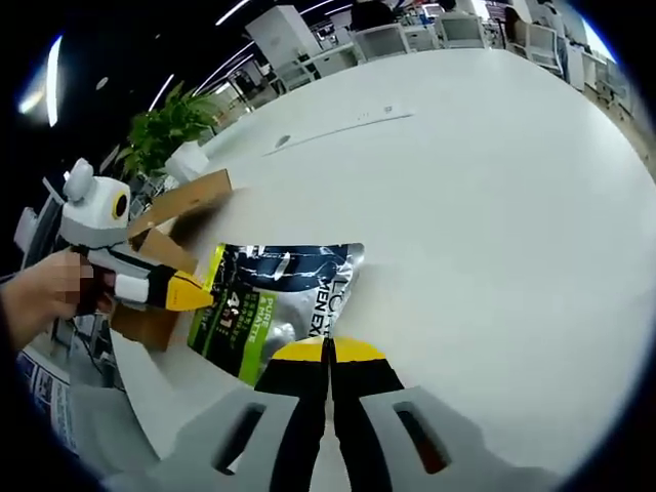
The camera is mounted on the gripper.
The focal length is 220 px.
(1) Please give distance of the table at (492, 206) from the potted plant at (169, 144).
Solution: 77.8cm
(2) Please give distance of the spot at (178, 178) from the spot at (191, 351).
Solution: 65.8cm
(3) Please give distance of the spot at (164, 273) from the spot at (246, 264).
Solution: 8.4cm
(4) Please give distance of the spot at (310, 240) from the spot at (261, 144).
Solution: 36.8cm
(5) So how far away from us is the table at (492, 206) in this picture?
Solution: 13.5cm
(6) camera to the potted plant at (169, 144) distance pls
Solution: 48.9cm
